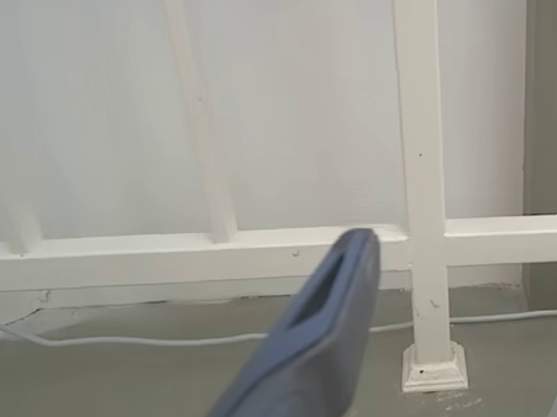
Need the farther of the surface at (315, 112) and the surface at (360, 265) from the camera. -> the surface at (315, 112)
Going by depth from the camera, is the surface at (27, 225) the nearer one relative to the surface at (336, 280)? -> no
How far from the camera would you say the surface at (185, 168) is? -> 908 mm
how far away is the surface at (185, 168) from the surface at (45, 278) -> 265 mm
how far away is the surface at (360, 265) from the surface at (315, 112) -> 754 mm
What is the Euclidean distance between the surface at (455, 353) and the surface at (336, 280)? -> 635 mm
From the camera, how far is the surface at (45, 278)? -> 697 mm
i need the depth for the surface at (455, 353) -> 681 mm
